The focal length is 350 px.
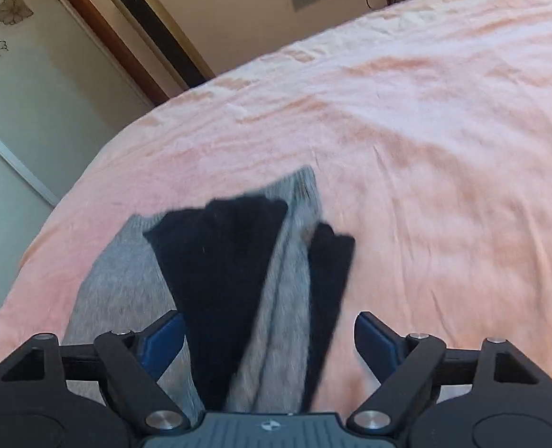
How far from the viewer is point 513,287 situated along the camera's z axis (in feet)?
0.448

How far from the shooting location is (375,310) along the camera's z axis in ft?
0.567

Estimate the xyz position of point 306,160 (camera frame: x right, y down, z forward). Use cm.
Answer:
(2.6, -5.4, 29.7)

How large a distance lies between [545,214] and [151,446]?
0.194 m

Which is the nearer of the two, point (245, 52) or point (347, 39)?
point (347, 39)

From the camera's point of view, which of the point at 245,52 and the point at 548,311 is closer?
the point at 548,311

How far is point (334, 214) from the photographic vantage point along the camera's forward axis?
0.237 meters

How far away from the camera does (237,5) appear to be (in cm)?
115.5

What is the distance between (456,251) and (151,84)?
61.85 inches

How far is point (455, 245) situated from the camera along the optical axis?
0.171 m

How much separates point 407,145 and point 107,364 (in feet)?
0.775

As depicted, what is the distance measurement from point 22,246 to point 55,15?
973mm

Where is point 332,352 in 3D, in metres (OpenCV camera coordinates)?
(0.028, 0.064, 0.167)

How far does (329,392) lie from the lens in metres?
0.152

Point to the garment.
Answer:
(117, 268)

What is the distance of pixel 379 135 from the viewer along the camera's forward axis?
0.267 meters

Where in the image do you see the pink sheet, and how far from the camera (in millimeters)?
(464, 154), 206 millimeters

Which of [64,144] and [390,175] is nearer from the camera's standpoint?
[390,175]

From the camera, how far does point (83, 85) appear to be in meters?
1.156

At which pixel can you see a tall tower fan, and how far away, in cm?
(151,22), 102.8 cm
